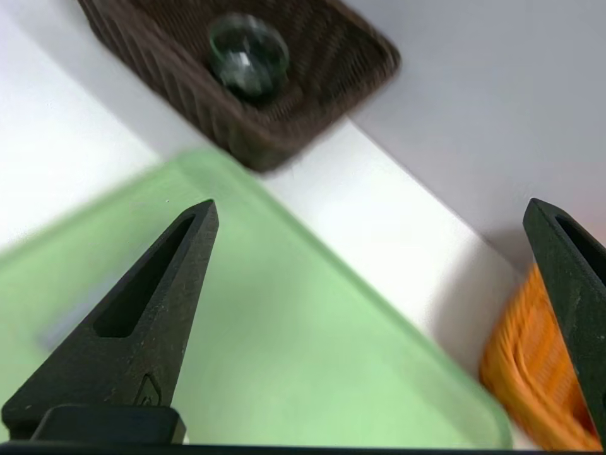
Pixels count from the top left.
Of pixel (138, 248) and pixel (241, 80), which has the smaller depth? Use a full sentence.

Of pixel (138, 248) and pixel (241, 80), the shallower in depth is pixel (138, 248).

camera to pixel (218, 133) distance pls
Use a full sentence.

Seen from the camera, pixel (218, 133) lies at a depth of 37.2 centimeters.

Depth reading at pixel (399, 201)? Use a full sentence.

The camera sees pixel (399, 201) at a depth of 44.2 centimeters.

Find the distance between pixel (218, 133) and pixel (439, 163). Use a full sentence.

The segment joining pixel (218, 133) and pixel (439, 163) has a length of 23.5 centimeters.

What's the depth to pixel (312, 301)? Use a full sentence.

The photo places pixel (312, 301) at a depth of 34.7 centimeters.

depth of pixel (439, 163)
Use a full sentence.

Seen from the camera, pixel (439, 163) lies at a depth of 43.9 centimeters.

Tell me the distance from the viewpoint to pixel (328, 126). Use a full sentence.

Pixel (328, 126) appears at a camera distance of 31.7 centimeters.

